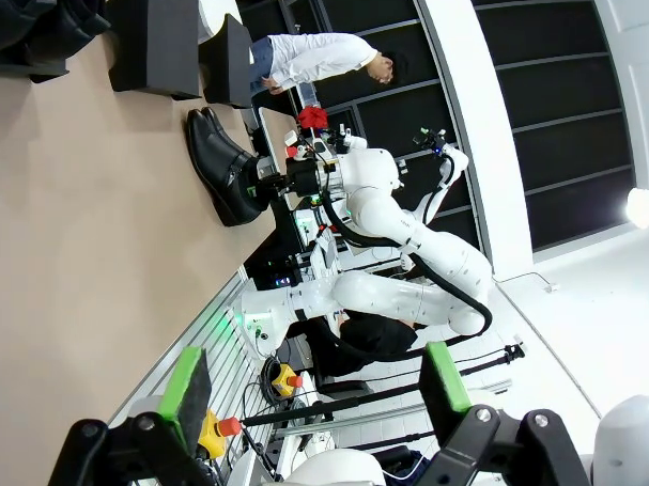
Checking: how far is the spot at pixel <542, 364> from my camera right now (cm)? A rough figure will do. 261 cm
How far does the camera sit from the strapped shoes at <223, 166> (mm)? 782 mm
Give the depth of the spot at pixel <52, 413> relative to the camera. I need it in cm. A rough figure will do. 28 cm
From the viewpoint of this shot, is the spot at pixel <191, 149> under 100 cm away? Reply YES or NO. YES
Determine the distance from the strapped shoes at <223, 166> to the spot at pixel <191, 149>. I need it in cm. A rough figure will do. 8 cm
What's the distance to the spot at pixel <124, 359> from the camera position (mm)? 411 mm
